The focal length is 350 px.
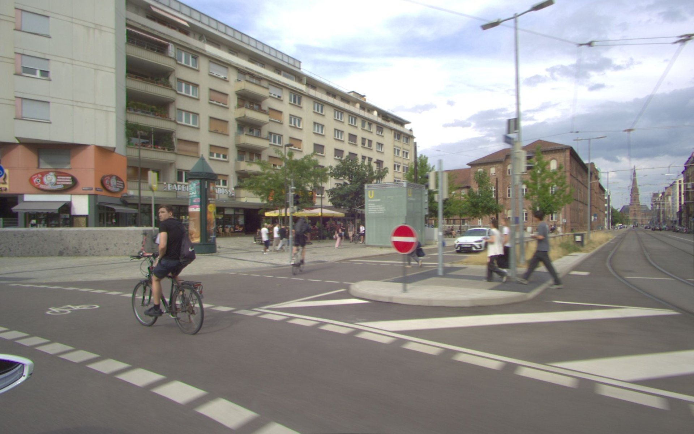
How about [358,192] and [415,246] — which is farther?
[358,192]

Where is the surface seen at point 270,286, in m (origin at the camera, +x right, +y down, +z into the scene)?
(-2.08, 1.64, 9.64)

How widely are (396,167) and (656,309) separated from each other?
195 feet

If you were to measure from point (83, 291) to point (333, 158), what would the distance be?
43479 mm

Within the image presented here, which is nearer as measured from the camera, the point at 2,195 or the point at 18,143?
the point at 18,143

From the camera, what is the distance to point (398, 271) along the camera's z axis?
494 inches

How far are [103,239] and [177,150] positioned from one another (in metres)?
16.8

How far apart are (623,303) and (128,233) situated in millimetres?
20755

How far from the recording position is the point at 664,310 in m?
6.51

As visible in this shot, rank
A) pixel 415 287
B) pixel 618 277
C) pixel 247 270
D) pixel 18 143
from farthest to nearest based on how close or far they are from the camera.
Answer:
pixel 18 143, pixel 247 270, pixel 618 277, pixel 415 287

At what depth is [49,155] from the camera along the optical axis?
24995 millimetres

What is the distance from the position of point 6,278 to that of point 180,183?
22617 mm

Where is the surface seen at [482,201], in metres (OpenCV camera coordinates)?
(17.29, -2.74, 45.33)

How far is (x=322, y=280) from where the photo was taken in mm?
10682

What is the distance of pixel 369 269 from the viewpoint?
13.4 meters

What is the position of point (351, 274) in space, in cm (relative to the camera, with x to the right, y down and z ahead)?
(14, 167, 1212)

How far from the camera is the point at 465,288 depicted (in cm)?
871

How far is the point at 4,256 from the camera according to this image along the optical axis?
1758 cm

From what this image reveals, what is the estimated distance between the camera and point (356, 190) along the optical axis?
117 feet

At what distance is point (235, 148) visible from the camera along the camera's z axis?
3847 centimetres

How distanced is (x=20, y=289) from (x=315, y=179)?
66.2 feet

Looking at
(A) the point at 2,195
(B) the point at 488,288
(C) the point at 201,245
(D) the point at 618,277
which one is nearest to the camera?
(C) the point at 201,245

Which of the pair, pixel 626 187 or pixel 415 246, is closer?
pixel 415 246
